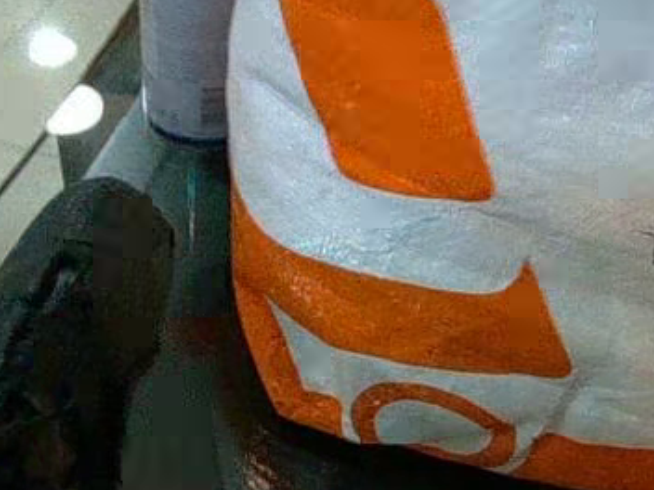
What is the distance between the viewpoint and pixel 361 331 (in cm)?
23.4

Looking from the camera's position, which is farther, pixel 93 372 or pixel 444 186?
pixel 444 186

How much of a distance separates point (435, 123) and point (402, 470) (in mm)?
146

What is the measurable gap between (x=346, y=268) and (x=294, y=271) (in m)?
0.02

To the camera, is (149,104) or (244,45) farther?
(149,104)

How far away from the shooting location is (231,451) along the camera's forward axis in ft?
0.91

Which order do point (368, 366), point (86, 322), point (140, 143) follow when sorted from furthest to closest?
point (140, 143)
point (368, 366)
point (86, 322)

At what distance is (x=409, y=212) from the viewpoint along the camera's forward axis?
8.01 inches

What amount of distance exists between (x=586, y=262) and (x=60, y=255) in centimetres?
14.8

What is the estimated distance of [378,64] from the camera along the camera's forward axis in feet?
0.59

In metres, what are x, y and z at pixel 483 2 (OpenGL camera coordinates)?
(0.035, 0.053, -0.160)

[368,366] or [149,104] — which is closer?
[368,366]

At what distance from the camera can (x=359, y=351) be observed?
0.788ft

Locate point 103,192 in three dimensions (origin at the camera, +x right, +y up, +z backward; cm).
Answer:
(-2.7, 0.7, -9.2)

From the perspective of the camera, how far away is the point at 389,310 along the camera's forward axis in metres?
0.23

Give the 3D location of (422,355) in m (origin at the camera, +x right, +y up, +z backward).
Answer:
(0.029, -0.033, -0.230)

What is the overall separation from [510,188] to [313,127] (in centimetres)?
5.5

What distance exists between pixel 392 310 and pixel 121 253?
0.15 m

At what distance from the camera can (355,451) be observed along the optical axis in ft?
0.92

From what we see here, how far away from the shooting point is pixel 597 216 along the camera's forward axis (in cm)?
18.2

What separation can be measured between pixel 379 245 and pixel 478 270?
2.8 cm

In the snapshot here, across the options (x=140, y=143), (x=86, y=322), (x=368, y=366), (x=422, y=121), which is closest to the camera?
(x=86, y=322)

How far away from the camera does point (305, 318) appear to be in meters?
0.24
